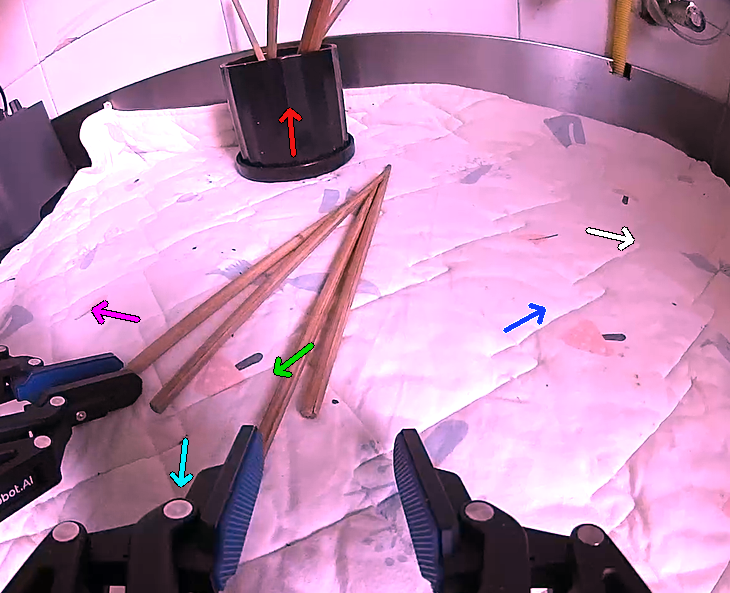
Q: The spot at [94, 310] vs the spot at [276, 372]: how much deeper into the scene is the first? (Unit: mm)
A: 45 millimeters
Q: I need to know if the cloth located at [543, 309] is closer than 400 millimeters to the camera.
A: yes
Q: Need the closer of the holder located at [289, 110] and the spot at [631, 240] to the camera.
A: the spot at [631, 240]
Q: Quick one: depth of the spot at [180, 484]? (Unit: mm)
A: 127 millimeters
